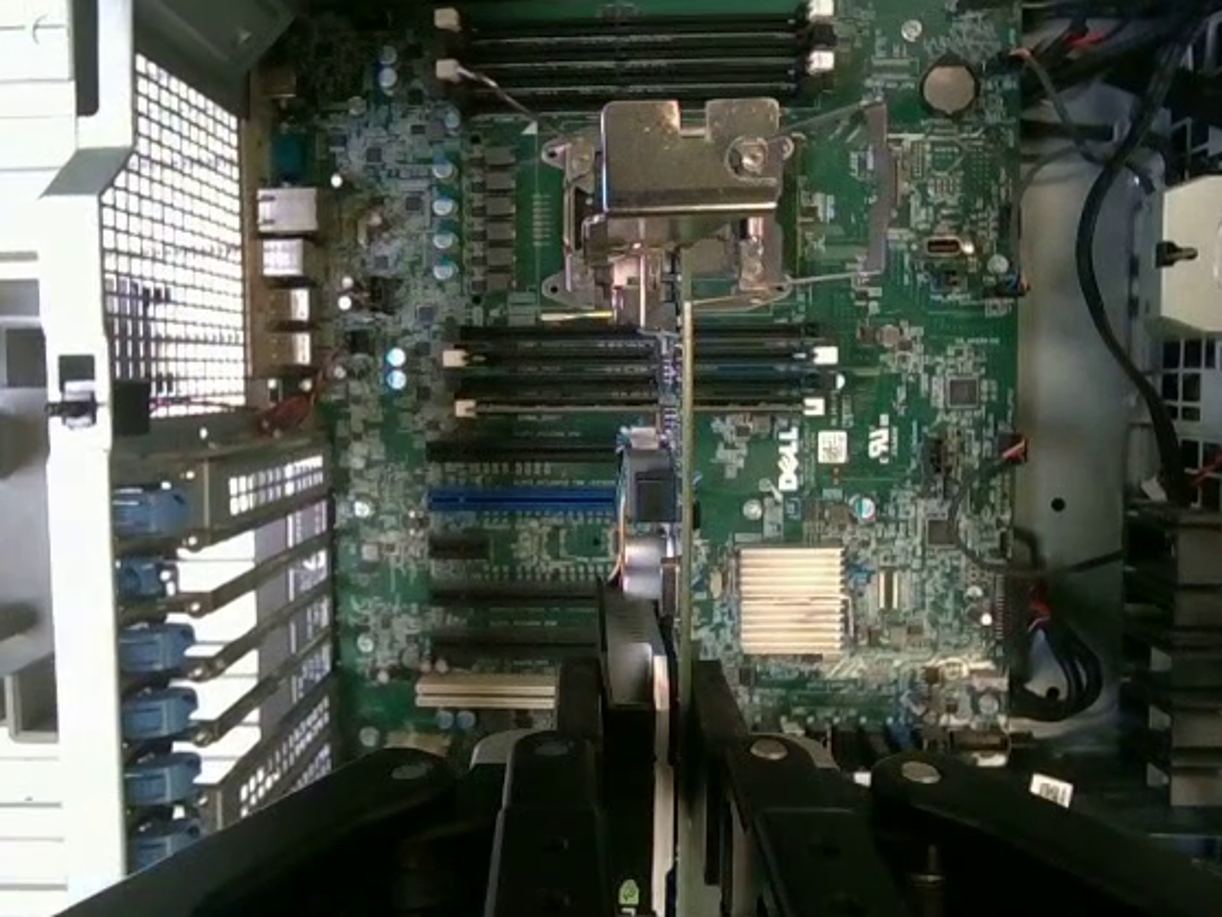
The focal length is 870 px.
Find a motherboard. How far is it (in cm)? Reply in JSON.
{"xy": [731, 393], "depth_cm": 35.1}
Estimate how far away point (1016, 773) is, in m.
0.349
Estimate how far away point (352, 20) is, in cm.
35.7
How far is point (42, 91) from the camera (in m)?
0.389
